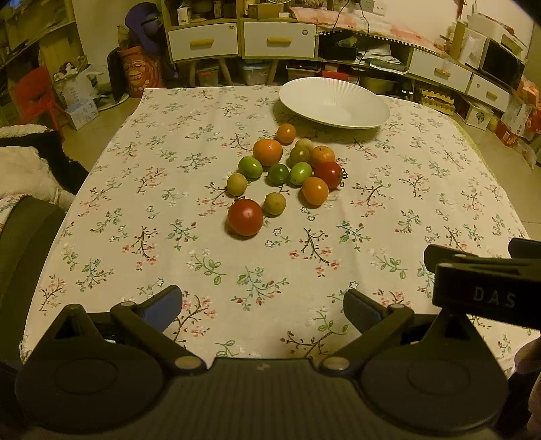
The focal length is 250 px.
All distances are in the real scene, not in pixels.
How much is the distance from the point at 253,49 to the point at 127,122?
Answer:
93.6 centimeters
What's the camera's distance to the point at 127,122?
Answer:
44.0 centimeters
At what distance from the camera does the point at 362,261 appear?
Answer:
25.5 centimeters
